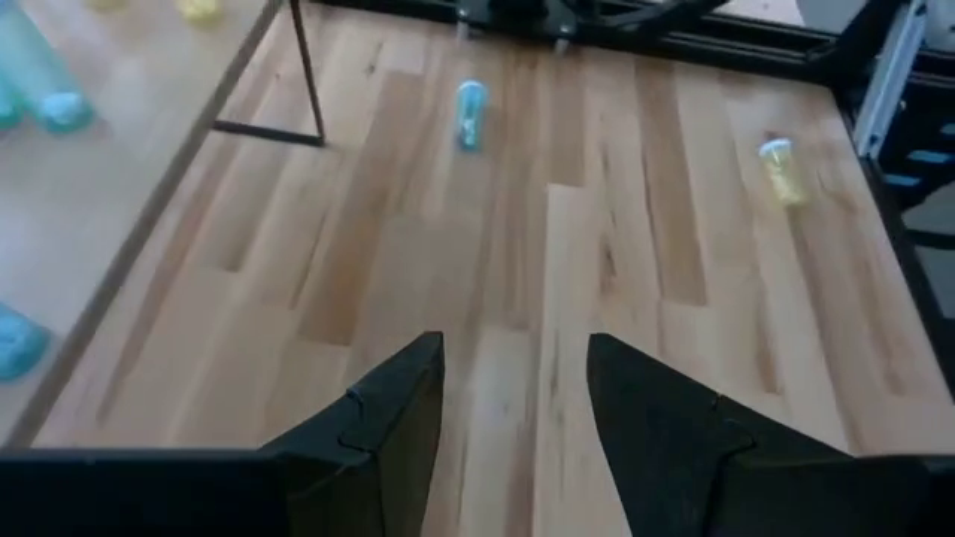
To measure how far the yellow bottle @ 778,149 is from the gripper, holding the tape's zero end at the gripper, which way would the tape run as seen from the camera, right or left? right
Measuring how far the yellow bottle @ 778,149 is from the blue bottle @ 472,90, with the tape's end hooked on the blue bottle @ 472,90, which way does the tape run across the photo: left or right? right
